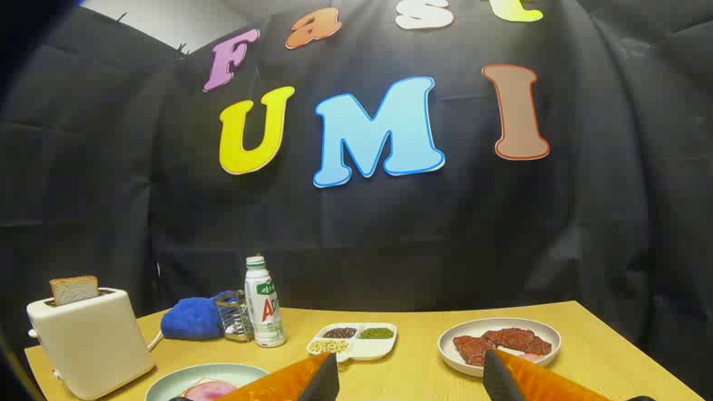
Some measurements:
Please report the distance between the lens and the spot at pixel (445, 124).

0.674 meters

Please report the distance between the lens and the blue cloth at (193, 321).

0.527 meters

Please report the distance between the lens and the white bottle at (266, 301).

0.523 meters

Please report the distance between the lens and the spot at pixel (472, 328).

0.460 meters

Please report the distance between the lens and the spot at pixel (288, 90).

0.877 meters

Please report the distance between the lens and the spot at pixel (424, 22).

0.731 meters

